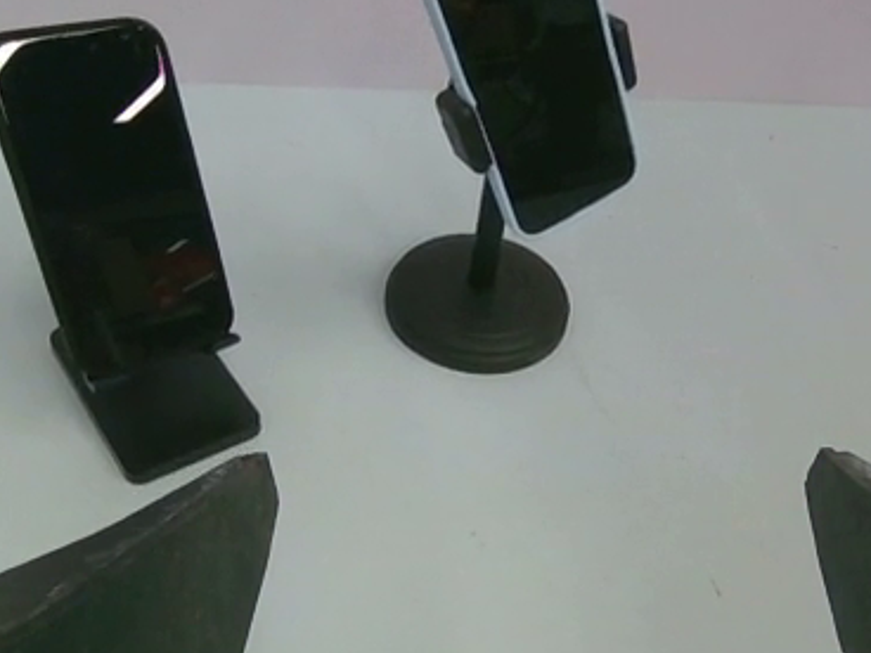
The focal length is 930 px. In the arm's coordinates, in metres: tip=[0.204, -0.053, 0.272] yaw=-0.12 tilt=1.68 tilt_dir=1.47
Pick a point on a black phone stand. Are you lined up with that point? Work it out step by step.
Black phone stand: at (166, 412)
Spot straight below the gripper: below the image
Error right in the image ≈ -0.154 m
Error up in the image ≈ 0.215 m
Image right, in the arm's axes = (cos(yaw), sin(yaw)) = (cos(-0.12), sin(-0.12)) = (0.993, -0.120)
Image up, in the arm's axes = (-sin(yaw), cos(yaw)) = (0.120, 0.993)
Move = error right × image right + error up × image up = -0.154 × (0.993, -0.120) + 0.215 × (0.120, 0.993) = (-0.127, 0.232) m
New position = tip + move = (0.204, -0.053) + (-0.127, 0.232) = (0.077, 0.179) m
Length of the move = √((-0.127)² + 0.232²) = 0.264 m
Lined up (within 0.02 m)? 0.264 ≥ 0.02, so no
